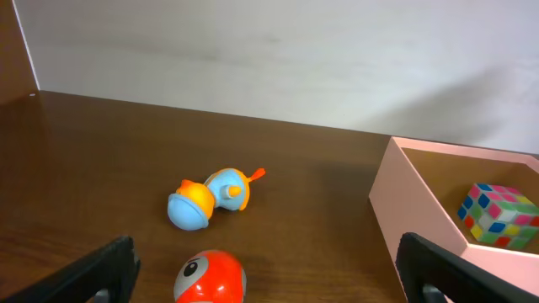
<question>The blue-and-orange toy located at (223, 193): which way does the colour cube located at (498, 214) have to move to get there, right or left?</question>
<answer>left</answer>
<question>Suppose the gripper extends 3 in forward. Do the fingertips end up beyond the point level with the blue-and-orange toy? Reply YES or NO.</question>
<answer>NO</answer>
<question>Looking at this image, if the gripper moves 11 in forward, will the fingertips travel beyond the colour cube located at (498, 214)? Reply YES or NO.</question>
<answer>YES</answer>
